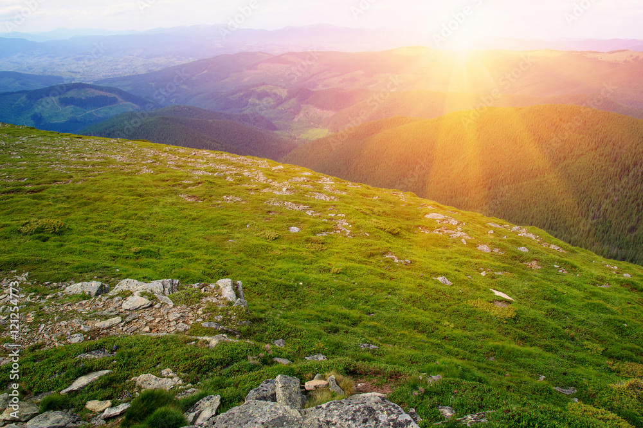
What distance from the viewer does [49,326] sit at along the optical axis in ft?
50.7

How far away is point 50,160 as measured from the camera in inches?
2333

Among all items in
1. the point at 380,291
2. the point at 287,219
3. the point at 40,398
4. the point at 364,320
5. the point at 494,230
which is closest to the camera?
the point at 40,398

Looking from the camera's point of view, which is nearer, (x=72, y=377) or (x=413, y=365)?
(x=72, y=377)

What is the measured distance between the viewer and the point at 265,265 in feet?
92.7

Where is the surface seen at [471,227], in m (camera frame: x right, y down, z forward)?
(26.44, 2.38, 50.09)

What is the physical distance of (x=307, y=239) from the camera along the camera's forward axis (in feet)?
120

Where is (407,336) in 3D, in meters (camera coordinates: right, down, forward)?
(6.45, 9.22, 21.36)

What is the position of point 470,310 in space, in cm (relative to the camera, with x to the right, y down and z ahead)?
(1351, 876, 2583)

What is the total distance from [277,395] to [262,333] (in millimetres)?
6806

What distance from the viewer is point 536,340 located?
23625 mm

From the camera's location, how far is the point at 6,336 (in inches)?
578

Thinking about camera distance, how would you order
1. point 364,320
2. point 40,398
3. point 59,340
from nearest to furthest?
point 40,398 < point 59,340 < point 364,320

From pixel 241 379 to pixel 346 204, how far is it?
40.8m

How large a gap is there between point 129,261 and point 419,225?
4116 centimetres

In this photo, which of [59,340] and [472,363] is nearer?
[59,340]

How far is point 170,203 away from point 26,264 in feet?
70.7

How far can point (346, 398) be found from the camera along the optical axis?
37.7 feet

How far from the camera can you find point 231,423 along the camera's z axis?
381 inches

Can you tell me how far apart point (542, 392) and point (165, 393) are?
21202 millimetres

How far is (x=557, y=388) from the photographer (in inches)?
728

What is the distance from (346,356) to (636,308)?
36245mm

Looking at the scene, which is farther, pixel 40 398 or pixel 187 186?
pixel 187 186
